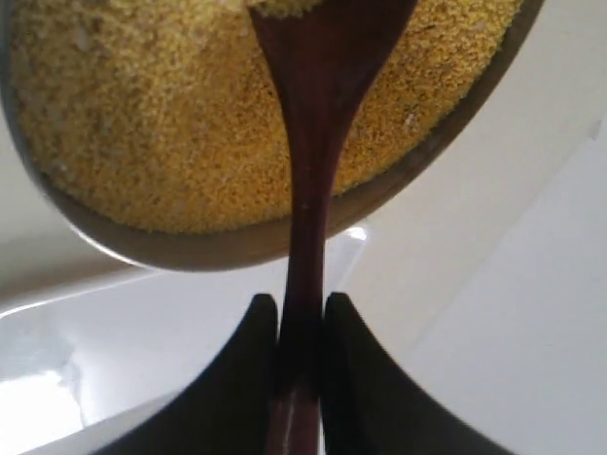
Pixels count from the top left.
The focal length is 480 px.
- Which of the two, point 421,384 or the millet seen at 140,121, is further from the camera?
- Point 421,384.
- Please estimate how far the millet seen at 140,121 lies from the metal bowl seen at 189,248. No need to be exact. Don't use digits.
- Four centimetres.
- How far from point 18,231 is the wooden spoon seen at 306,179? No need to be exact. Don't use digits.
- Thirteen centimetres.
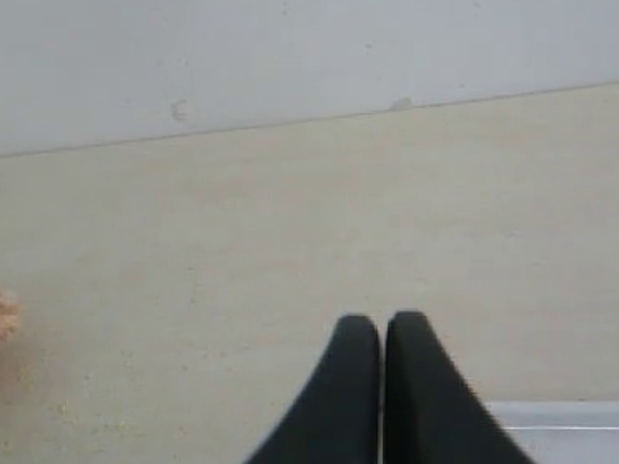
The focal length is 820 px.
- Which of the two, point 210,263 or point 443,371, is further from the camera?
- Point 210,263.
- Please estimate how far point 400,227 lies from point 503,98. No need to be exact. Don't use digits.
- Seventeen centimetres.
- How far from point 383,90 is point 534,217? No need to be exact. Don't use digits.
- Twenty centimetres.
